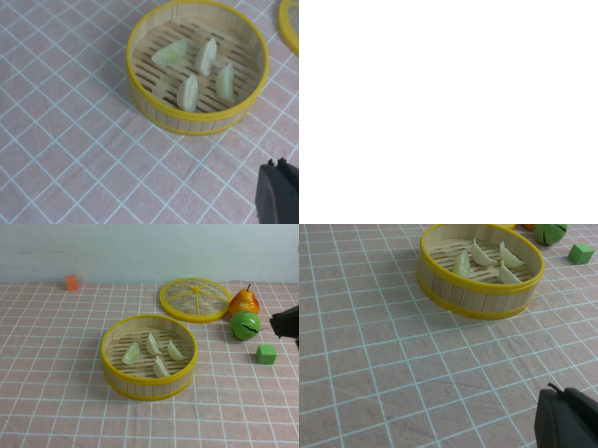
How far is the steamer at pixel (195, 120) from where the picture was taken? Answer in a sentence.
The range from the camera to the steamer at pixel (195, 120) is 15.5 inches.

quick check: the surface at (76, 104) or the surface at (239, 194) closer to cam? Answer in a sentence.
Between the surface at (76, 104) and the surface at (239, 194), the one that comes first in depth is the surface at (239, 194).

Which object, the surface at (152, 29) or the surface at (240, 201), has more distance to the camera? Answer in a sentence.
From the camera's viewpoint, the farther of the surface at (152, 29) and the surface at (240, 201) is the surface at (152, 29).

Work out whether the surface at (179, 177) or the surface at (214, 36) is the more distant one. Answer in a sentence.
Measured from the camera, the farther of the surface at (179, 177) and the surface at (214, 36) is the surface at (214, 36).

